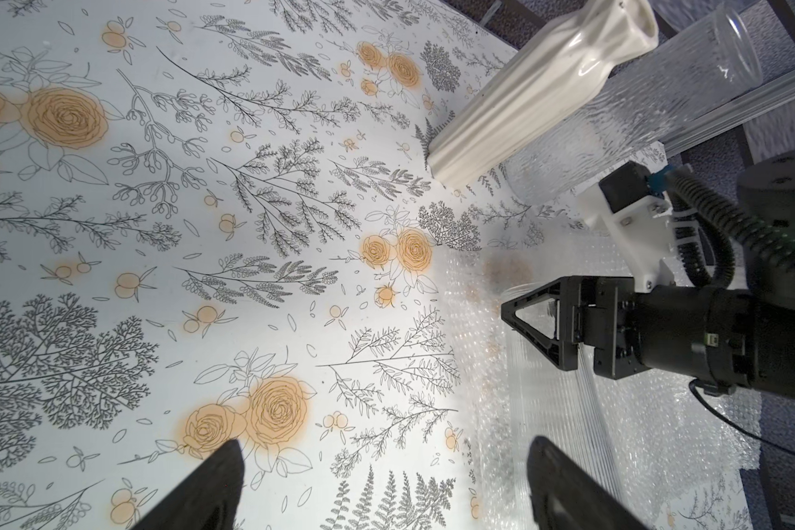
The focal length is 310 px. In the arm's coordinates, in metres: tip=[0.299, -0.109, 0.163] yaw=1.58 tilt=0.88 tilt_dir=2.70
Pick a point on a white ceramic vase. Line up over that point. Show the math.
White ceramic vase: at (557, 72)
Going straight down, the gripper lands at: (283, 410)
Gap right in the image ≈ 0.130 m
Gap up in the image ≈ 0.203 m
Image right, in the arm's axes = (cos(yaw), sin(yaw)) = (cos(1.58), sin(1.58)) = (-0.009, 1.000)
Image up, in the arm's axes = (-sin(yaw), cos(yaw)) = (-1.000, -0.009)
Move = gap right · image right + gap up · image up = 0.130 · (-0.009, 1.000) + 0.203 · (-1.000, -0.009) = (-0.204, 0.128) m
Goal = tip + move = (0.299, -0.109) + (-0.204, 0.128) = (0.095, 0.019) m
Length of the move = √((-0.204)² + 0.128²) = 0.241 m
Lined up already (within 0.02 m)? 0.241 ≥ 0.02, so no
